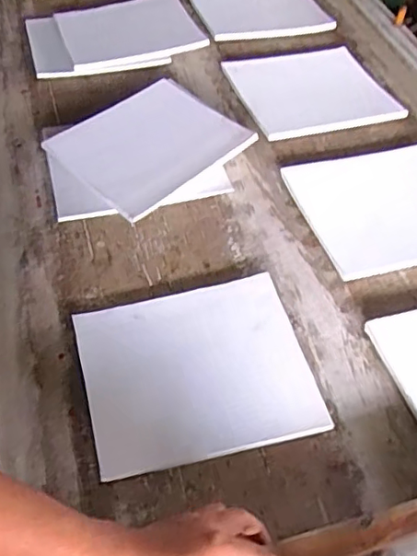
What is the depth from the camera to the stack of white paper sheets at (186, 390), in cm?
69.5
